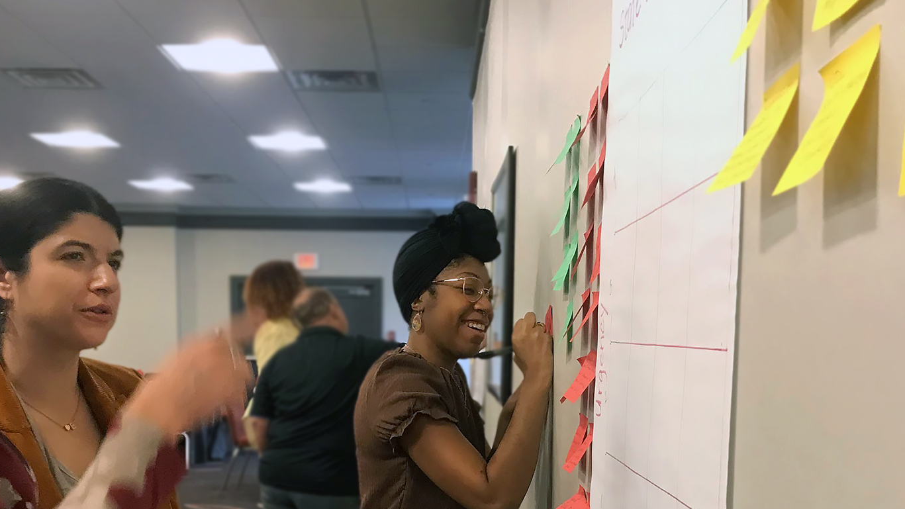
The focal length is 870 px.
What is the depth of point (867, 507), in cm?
38.3
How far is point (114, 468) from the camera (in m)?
0.541
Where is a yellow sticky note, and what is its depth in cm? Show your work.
Position in the image: (832, 107)
Edges: (783, 192), (876, 26)
Apparent size = √((876 - 783)² + (192 - 26)²) = 190 px
Real size ≈ 8.5 cm
Distance = focal length · real size / apparent size = 870 · 8.5 / 190 = 38.9 cm
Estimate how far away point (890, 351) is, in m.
0.373
